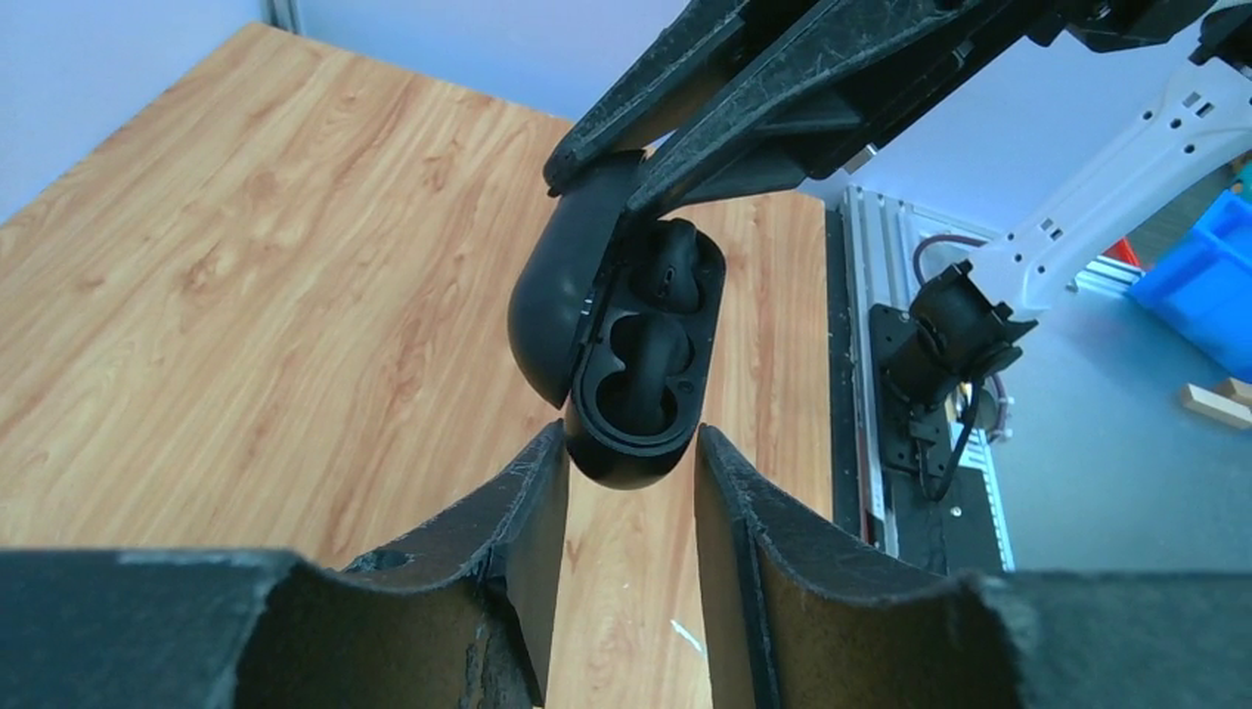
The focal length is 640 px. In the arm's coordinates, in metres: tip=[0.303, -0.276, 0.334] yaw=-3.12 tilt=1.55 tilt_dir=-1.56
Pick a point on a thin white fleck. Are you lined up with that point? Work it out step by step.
Thin white fleck: pixel (684, 634)
Spot straight below the gripper: (631, 435)
Error right in the image ≈ 0.100 m
Error up in the image ≈ 0.043 m (measured in the arm's xy plane; from this camera angle, the point appears below the landing spot)
Image right, in the arm's axes = (cos(yaw), sin(yaw)) = (cos(-3.12), sin(-3.12)) = (-1.000, -0.022)
Image up, in the arm's axes = (-sin(yaw), cos(yaw)) = (0.022, -1.000)
Move = error right * image right + error up * image up = 0.100 * (-1.000, -0.022) + 0.043 * (0.022, -1.000) = (-0.099, -0.045) m
New position = tip + move = (0.303, -0.276) + (-0.099, -0.045) = (0.204, -0.321) m
Distance to move = sqrt((-0.099)^2 + (-0.045)^2) = 0.109 m
Lined up (within 0.02 m)? 0.109 >= 0.02, so no
